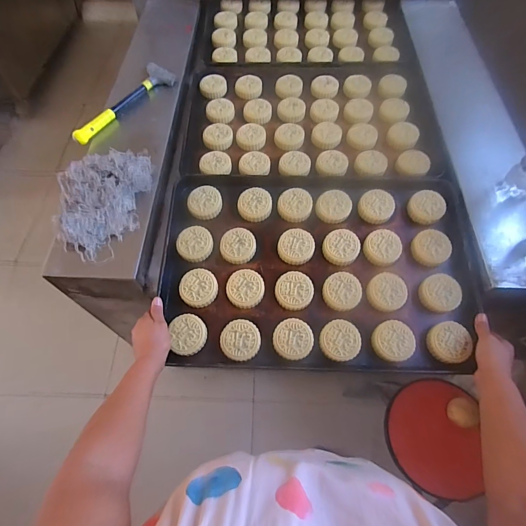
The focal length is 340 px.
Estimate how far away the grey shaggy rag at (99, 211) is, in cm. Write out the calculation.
Opposite edges: (95, 153), (95, 261)
True size: about 21.2 cm
Size in the image = 261 - 153 = 108 px
Depth = focal length * true size / size in the image = 340 * 21.2 / 108 = 66.7 cm
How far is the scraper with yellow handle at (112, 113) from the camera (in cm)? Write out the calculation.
Opposite edges: (72, 138), (170, 72)
True size: about 28.8 cm
Size in the image = sqrt((170 - 72)^2 + (138 - 72)^2) = 118 px
Depth = focal length * true size / size in the image = 340 * 28.8 / 118 = 83.0 cm
